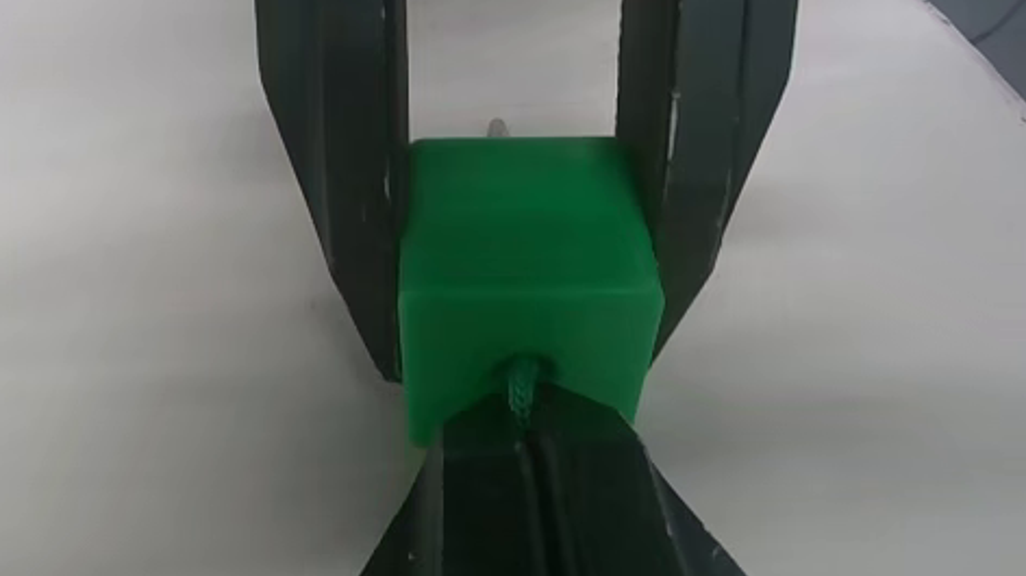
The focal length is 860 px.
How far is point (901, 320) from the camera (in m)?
0.122
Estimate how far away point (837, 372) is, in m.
0.116
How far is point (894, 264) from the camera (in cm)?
13.0
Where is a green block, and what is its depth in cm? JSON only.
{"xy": [527, 259], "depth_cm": 8.7}
